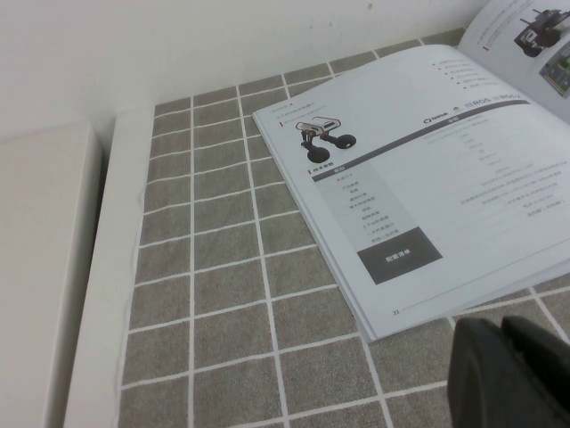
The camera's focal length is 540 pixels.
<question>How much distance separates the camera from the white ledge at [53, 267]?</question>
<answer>0.410 meters</answer>
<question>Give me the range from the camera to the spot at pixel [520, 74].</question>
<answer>0.467 meters</answer>
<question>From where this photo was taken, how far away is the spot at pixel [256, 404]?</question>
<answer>0.288 meters</answer>
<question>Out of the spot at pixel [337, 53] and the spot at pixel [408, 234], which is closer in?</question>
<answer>The spot at pixel [408, 234]</answer>
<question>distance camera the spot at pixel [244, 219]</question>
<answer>0.405 meters</answer>
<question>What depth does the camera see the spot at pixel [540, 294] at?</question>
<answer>0.303 meters</answer>
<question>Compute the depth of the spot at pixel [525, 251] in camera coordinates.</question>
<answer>0.323 meters</answer>
